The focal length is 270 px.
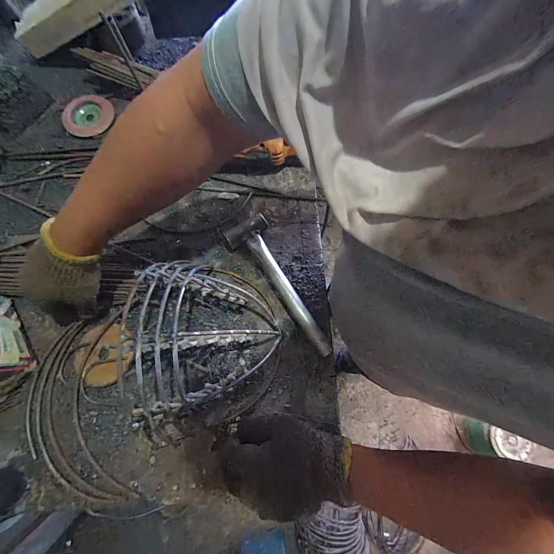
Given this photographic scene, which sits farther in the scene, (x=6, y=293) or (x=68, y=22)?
(x=68, y=22)

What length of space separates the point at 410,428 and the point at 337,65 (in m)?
1.334

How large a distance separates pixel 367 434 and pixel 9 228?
51.25 inches

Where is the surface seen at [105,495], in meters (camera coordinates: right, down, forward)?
(-0.220, 0.280, 0.342)

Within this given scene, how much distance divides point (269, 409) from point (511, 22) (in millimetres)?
400

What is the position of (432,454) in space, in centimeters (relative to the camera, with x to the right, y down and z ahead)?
(16.7, 19.1, 28.7)

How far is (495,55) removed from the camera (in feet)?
0.433

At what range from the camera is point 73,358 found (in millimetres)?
396

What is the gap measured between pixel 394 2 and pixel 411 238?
0.416 feet

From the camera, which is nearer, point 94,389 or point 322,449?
point 322,449

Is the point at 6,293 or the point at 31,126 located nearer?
the point at 6,293

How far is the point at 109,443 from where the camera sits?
1.193ft

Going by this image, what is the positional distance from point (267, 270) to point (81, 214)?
246 millimetres

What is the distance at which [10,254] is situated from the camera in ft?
1.372

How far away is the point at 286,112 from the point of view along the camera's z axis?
0.195m

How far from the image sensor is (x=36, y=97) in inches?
19.41

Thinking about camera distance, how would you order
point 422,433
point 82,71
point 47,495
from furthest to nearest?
point 422,433 → point 82,71 → point 47,495

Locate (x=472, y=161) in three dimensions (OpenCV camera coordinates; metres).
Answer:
(0.121, -0.072, 0.165)

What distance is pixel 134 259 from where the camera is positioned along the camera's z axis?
423 millimetres

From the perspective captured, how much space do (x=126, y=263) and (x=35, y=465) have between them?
293 millimetres

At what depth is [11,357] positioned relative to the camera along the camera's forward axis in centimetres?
35.3

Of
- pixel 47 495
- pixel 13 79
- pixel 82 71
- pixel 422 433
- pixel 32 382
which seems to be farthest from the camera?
pixel 422 433

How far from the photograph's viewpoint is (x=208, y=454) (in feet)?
1.148
